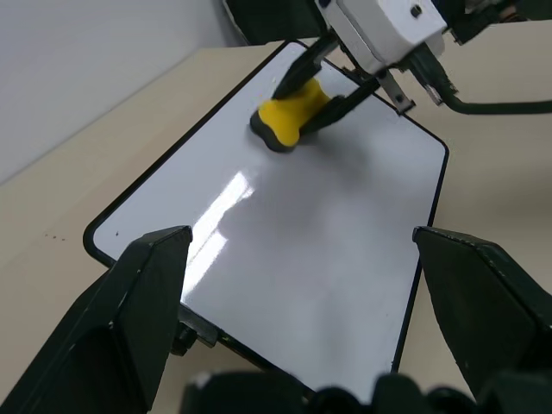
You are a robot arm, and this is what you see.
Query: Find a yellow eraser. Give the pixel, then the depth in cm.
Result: (289, 116), 25.5 centimeters
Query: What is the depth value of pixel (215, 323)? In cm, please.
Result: 19.0 centimeters
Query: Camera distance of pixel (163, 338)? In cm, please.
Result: 7.7 centimeters
